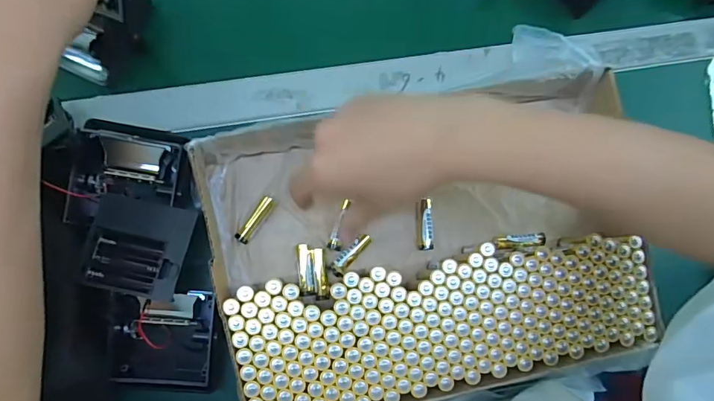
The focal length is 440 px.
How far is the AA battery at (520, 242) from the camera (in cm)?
42.4
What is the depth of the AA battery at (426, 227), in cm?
41.5
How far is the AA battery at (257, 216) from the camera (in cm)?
40.0
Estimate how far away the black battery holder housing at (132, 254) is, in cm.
35.8
